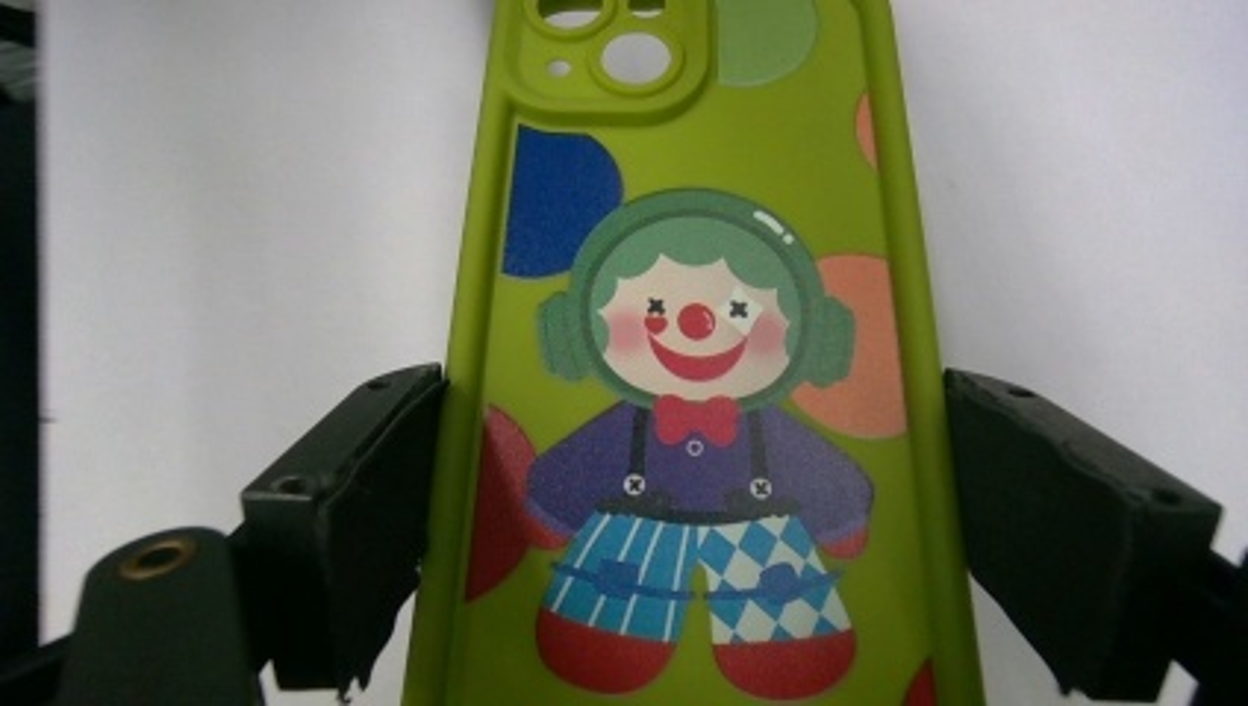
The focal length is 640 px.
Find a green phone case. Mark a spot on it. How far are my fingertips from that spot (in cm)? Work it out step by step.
Where the fingertips would meet: pixel (674, 390), depth ≈ 11.2 cm
Green phone case: pixel (696, 551), depth ≈ 8.3 cm
Ahead = object depth - fingertip depth = 8.3 - 11.2 = -2.9 cm
Right of the fingertips ≈ 0.1 cm
Down from the fingertips ≈ 1.9 cm
Distance = √(ahead² + right² + down²) = √((-2.9)² + 0.1² + 1.9²) = 3.5 cm
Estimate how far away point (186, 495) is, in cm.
16.2
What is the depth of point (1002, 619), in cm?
14.0
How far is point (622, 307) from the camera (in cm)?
9.3
